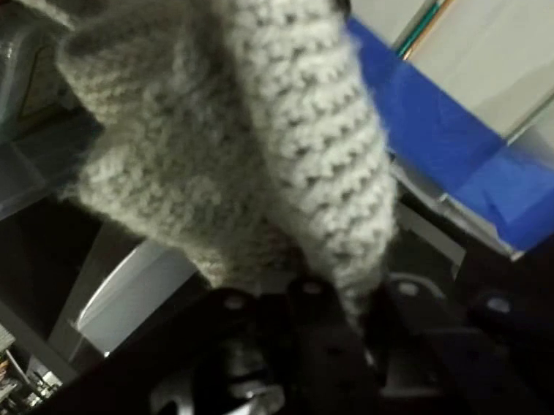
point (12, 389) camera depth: 183.3 inches
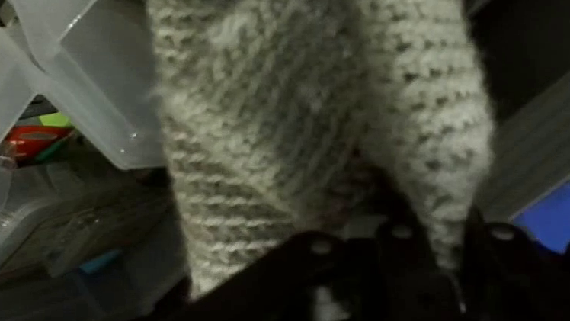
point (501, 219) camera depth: 6.8 inches
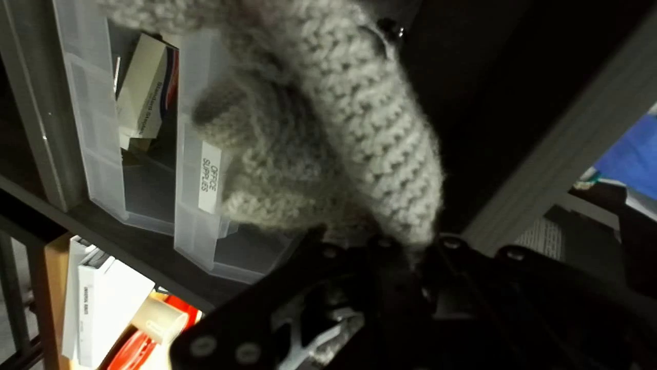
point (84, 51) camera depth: 12.0 inches
